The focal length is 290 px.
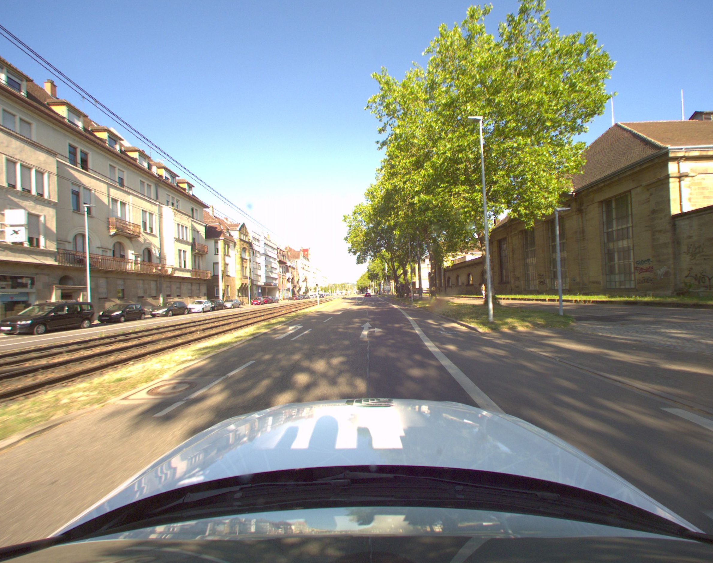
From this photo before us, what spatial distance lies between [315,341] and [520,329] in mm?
7548

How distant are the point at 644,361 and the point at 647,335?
3.12 meters

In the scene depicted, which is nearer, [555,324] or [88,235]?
[555,324]

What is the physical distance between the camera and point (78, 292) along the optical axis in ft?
81.1

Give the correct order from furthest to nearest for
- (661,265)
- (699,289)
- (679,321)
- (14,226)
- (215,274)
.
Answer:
(215,274) → (14,226) → (661,265) → (699,289) → (679,321)

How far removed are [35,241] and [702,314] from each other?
37.3m

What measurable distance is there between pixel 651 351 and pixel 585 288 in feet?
62.3

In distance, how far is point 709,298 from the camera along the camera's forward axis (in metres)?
12.4

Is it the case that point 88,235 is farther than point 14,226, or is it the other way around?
point 88,235

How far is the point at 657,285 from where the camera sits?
53.8 ft

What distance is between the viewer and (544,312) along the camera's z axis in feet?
46.6

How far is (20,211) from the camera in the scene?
20.2 metres

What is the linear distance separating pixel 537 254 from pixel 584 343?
23042 mm

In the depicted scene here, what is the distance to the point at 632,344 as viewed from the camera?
22.9 feet

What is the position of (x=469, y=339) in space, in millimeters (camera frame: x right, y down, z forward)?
(3867, 1958, 9812)

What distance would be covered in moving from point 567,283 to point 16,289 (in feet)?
134

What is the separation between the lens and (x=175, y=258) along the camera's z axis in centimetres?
3675

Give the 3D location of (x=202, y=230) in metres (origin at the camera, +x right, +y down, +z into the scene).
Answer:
(-23.24, -7.61, 45.05)

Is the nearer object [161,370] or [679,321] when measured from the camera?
[161,370]

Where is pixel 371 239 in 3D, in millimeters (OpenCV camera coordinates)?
(2406, -6403, 44882)

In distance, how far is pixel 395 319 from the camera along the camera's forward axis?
55.6 feet

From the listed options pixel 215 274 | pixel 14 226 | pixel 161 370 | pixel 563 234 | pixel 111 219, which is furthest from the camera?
pixel 215 274

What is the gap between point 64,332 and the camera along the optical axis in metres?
19.0
